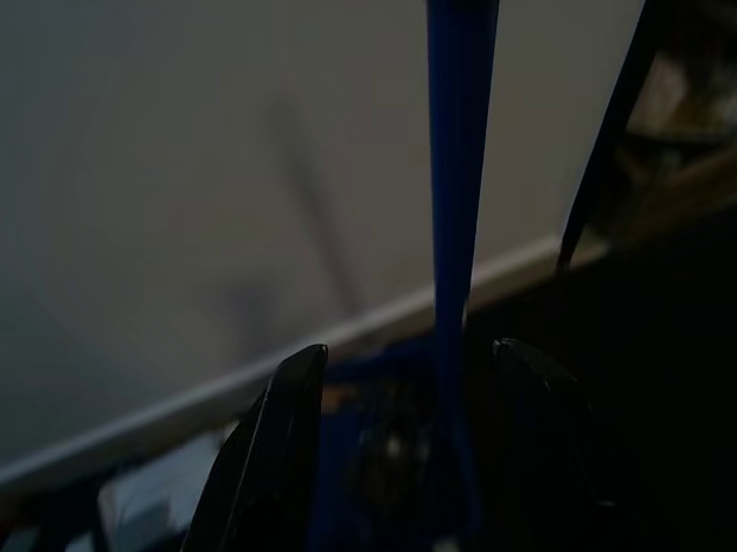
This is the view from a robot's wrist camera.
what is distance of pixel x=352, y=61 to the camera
It's 33.4 centimeters away.

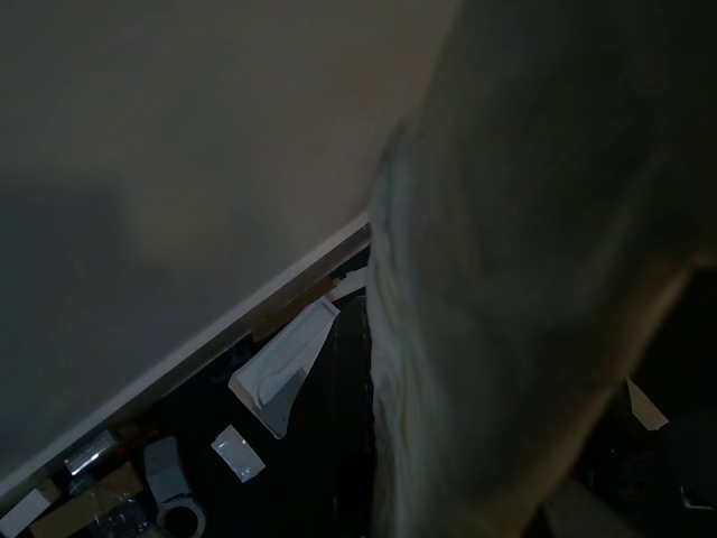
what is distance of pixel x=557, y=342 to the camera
It's 7.7 centimeters away.

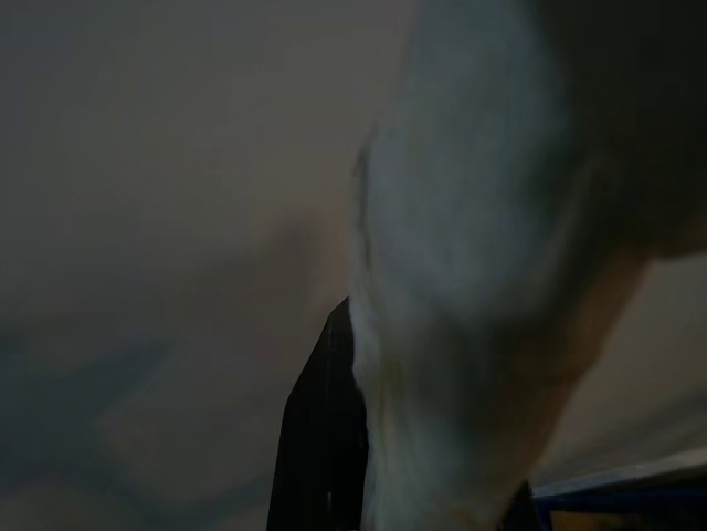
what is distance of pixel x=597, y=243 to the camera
It's 10.0 centimeters away.

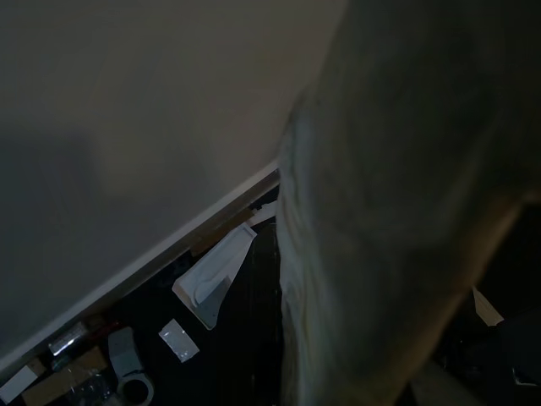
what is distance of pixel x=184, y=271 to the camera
It's 61.9 centimeters away.

